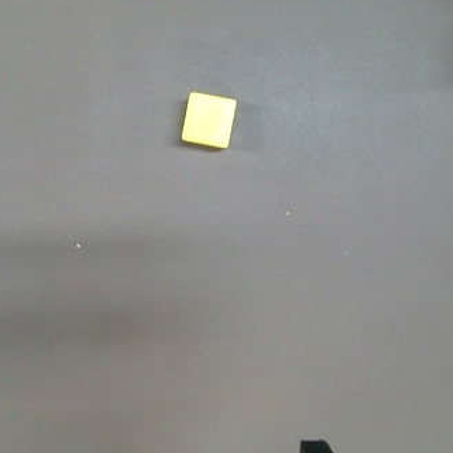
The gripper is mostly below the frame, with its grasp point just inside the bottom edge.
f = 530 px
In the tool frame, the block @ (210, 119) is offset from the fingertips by 5 cm to the right, 16 cm up and 41 cm forward.
